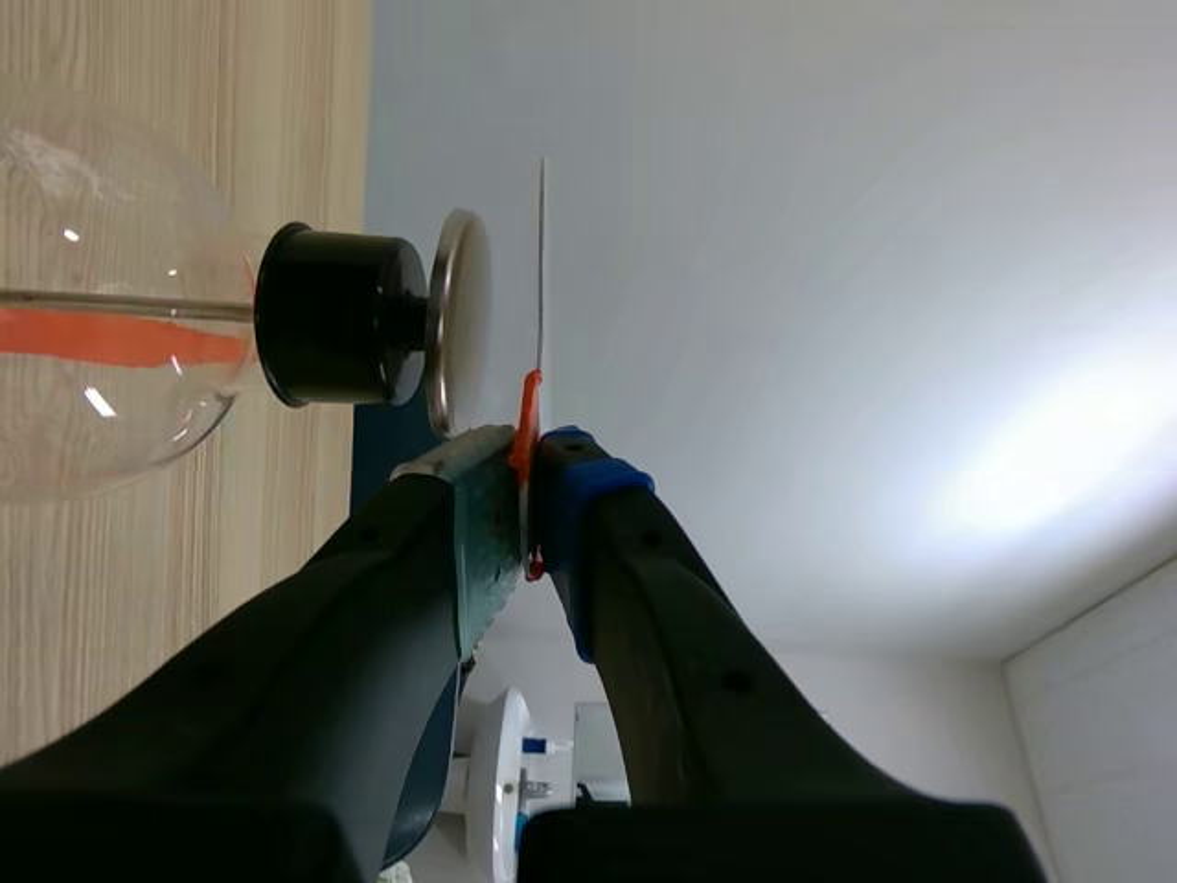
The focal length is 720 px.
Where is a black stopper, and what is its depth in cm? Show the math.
Pixel: (341, 322)
Opposite edges: (340, 234), (340, 401)
Span in the image = 401 - 234 = 167 px
Actual span ≈ 3.6 cm
Depth = focal length × actual span / span in the image = 720 × 3.6 / 167 = 15.5 cm
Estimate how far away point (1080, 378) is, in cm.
134.0
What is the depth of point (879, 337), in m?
1.274
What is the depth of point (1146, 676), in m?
2.046
